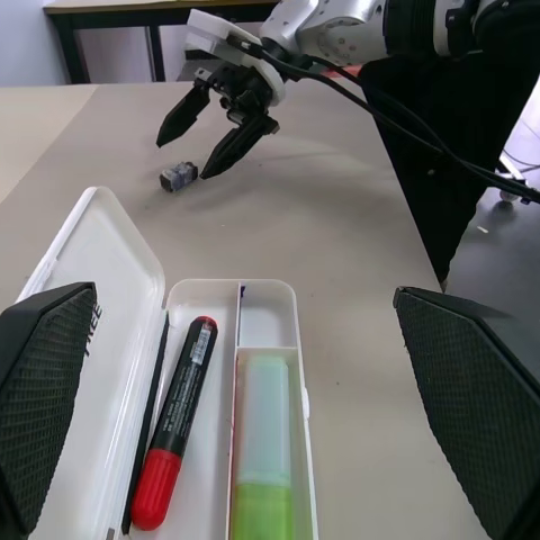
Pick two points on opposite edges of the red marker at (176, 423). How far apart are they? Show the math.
Actual span ≈ 1.9 cm
Endpoints: (158, 418), (191, 428)
Apparent span = √((191 - 158)² + (428 - 418)²) = 34 px
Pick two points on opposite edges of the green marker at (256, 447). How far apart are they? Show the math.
Actual span ≈ 2.6 cm
Endpoints: (239, 447), (289, 447)
Apparent span = 289 - 239 = 50 px
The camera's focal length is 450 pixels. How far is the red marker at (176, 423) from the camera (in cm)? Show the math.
Depth = focal length × actual span / apparent span = 450 × 1.9 / 34 = 25.1 cm
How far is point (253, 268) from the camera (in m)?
0.35
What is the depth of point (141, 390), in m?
0.25
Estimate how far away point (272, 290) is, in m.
0.32
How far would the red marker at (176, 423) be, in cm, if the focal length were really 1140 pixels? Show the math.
Depth = focal length × actual span / apparent span = 1140 × 1.9 / 34 = 63.7 cm
